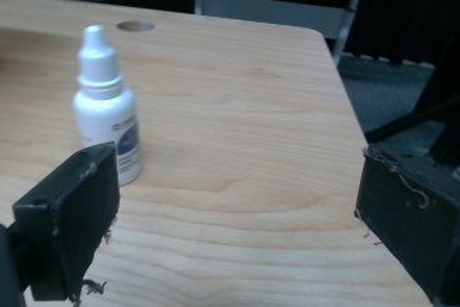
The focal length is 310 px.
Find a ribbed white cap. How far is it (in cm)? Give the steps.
Pixel: (101, 75)
Opposite edges: (99, 26), (99, 88)
Apparent span = 88 − 26 = 62 px
Physical span ≈ 2.8 cm
Depth = focal length × physical span ÷ apparent span = 310 × 2.8 ÷ 62 = 14.0 cm
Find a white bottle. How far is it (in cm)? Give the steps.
Pixel: (103, 103)
Opposite edges: (75, 108), (134, 102)
Apparent span = √((134 − 75)² + (108 − 102)²) = 59 px
Physical span ≈ 2.8 cm
Depth = focal length × physical span ÷ apparent span = 310 × 2.8 ÷ 59 = 14.7 cm
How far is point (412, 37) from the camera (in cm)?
140.3
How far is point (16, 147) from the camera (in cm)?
19.5
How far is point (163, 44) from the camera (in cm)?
36.0
